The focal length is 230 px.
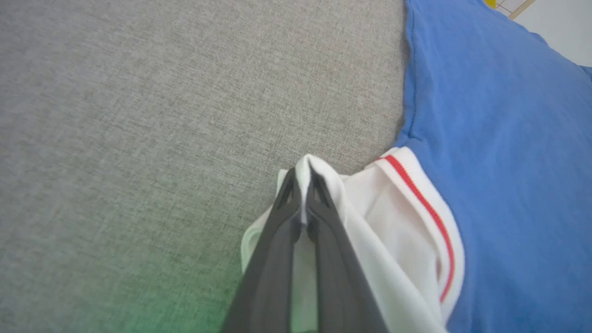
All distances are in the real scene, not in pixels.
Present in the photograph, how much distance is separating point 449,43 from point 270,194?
0.17 m

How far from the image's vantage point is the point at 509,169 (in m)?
0.14

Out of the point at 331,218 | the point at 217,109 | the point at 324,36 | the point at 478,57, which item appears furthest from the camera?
the point at 478,57

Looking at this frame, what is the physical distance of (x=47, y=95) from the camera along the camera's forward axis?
8.9 centimetres

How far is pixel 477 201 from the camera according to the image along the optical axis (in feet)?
0.39

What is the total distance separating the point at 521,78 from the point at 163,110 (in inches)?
9.80

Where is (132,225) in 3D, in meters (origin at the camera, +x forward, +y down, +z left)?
(0.082, 0.026, 0.061)

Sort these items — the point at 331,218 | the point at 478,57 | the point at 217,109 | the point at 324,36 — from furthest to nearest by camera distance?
the point at 478,57, the point at 324,36, the point at 217,109, the point at 331,218

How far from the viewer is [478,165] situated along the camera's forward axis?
5.03 inches

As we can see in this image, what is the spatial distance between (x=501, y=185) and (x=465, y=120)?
0.144ft

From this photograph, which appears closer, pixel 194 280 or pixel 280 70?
pixel 194 280

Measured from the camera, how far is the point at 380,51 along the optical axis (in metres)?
0.14

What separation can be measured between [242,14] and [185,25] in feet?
0.11

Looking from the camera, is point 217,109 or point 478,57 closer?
point 217,109

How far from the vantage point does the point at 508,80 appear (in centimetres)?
16.2

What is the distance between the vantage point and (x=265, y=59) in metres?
0.12

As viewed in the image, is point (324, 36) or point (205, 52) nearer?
point (205, 52)

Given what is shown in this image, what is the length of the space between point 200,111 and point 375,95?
0.10 meters

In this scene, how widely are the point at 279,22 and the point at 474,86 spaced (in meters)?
0.14

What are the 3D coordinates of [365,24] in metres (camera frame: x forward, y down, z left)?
(0.151, -0.091, -0.047)

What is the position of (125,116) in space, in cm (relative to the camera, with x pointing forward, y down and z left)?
(9.3, -1.7, 7.3)

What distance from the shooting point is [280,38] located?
0.13 meters

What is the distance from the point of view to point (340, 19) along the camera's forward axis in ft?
0.48
